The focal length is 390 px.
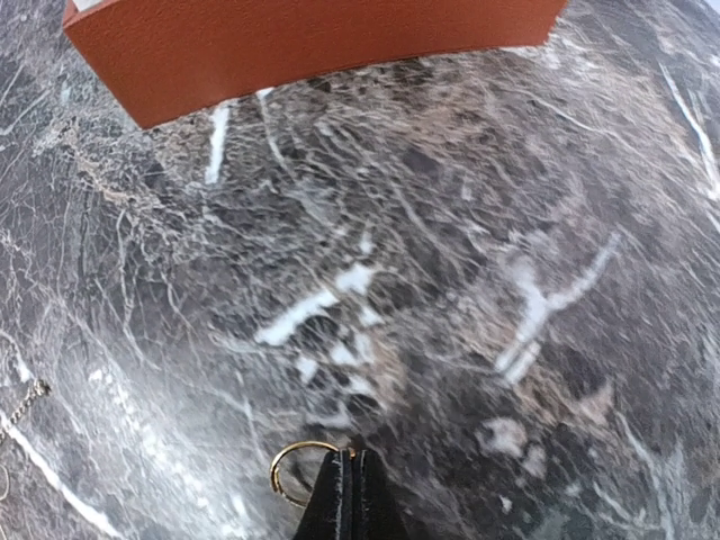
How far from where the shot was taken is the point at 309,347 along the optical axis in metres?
0.109

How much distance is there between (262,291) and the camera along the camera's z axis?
11.2 cm

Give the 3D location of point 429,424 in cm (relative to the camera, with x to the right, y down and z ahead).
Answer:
(2.3, 4.4, 10.4)

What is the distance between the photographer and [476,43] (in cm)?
13.0

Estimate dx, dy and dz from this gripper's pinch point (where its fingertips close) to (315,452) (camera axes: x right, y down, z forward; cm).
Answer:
(-1.0, 0.0, 0.9)

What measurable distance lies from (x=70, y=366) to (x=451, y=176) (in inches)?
5.70

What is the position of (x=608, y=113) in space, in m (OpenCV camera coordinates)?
(0.110, -0.067, 0.130)

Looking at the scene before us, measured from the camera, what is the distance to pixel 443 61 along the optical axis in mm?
132

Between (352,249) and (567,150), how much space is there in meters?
0.090

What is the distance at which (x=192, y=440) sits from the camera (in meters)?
0.102

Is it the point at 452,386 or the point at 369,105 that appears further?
the point at 369,105

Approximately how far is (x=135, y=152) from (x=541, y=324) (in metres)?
0.153

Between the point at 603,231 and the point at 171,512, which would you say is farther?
the point at 603,231

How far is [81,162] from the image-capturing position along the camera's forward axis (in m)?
0.122

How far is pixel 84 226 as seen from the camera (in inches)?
4.59

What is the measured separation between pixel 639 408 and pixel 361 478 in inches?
4.08

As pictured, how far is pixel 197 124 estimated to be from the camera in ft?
0.411

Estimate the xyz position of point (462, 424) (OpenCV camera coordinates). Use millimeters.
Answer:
(33, 45, 104)

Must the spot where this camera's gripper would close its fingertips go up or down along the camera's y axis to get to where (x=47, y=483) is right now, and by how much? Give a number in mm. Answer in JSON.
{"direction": "down", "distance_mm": 25}

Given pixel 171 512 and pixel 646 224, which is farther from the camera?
pixel 646 224

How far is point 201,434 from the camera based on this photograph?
4.04 inches

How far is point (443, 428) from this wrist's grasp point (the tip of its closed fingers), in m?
0.030

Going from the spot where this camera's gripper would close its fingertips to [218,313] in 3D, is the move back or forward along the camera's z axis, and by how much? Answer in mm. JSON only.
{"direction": "forward", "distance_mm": 17}

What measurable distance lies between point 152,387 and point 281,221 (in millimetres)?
66

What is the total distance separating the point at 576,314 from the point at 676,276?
56mm
